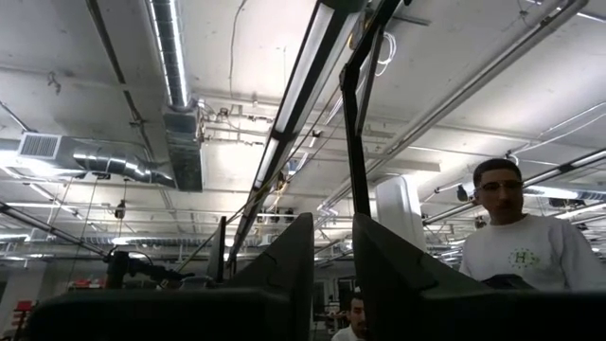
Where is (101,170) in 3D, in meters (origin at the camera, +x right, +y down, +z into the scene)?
(-2.280, -0.026, 3.397)

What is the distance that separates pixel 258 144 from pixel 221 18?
148.3 centimetres

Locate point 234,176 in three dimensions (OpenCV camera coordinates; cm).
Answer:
(-101.9, 4.8, 437.9)

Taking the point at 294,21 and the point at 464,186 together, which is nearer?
the point at 294,21

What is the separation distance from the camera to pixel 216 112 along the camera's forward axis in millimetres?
3274

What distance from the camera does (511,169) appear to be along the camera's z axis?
1187mm

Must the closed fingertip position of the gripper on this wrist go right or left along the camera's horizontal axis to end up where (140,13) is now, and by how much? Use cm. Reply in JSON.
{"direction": "left", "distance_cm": 120.2}

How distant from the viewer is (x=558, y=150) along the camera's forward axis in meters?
3.978

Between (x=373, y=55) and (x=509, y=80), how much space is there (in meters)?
2.802

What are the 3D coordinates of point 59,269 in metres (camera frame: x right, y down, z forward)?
(-4.262, 1.662, 5.240)

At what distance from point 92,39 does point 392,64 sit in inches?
98.39

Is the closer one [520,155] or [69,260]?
[520,155]

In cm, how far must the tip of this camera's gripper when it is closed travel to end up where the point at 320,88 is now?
190.5

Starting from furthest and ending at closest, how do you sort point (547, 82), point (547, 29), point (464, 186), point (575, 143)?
point (464, 186) → point (575, 143) → point (547, 82) → point (547, 29)

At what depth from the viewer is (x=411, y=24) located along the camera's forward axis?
243.0 centimetres

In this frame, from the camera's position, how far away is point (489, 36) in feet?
8.334

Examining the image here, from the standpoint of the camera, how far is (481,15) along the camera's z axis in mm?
2370

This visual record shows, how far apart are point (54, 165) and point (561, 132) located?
5.724 metres

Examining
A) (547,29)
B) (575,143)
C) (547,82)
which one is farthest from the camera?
(575,143)

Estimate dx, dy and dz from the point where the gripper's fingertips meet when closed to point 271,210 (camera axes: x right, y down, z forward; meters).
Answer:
(-0.622, 0.645, 5.343)

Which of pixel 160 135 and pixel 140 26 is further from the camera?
pixel 160 135

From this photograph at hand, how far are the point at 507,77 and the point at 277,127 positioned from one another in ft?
7.488

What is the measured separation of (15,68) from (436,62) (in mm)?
3659

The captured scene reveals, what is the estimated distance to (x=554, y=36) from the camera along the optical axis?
2.494m

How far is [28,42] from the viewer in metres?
2.353

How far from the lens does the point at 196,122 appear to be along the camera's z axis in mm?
2846

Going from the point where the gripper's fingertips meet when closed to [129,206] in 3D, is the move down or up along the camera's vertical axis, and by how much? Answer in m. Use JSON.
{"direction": "down", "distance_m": 0.534}
